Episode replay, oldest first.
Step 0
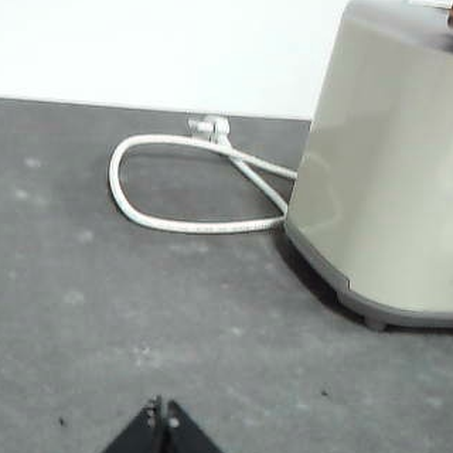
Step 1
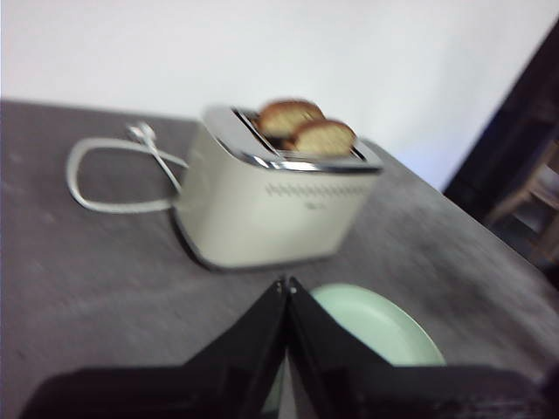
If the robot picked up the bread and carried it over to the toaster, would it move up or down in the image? Down.
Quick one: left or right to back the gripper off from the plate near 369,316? Left.
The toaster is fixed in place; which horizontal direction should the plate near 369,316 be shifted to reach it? Left.
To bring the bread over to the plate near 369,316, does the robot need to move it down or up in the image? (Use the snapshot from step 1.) Down.
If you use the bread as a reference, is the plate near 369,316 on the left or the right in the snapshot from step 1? Right.
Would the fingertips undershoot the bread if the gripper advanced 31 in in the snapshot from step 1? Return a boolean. False
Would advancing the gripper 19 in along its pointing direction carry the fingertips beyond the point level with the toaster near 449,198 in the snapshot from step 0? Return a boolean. True
